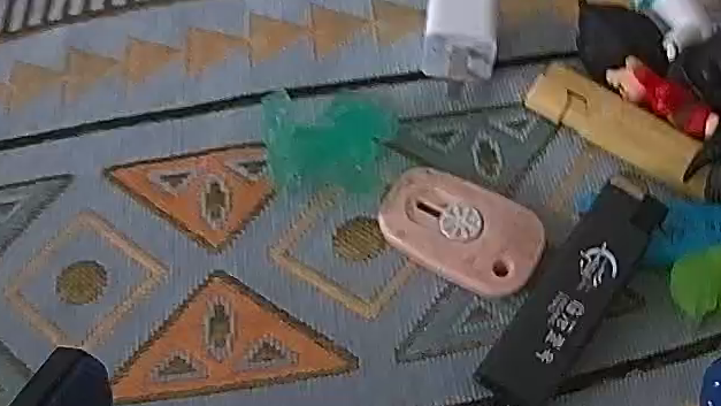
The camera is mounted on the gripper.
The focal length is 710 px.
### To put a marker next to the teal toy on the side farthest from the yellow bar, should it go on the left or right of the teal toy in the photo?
Left.

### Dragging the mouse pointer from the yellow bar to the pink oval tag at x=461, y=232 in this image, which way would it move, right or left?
Left.

